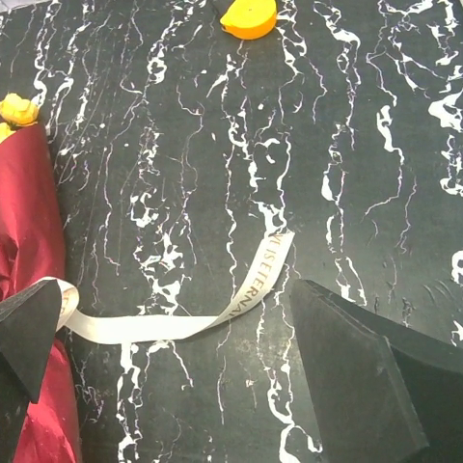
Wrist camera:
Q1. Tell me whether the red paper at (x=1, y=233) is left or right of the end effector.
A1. left

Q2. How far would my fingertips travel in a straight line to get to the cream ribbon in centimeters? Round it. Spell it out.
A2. twenty-seven centimetres

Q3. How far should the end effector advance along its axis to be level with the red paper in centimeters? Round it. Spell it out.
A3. seventeen centimetres

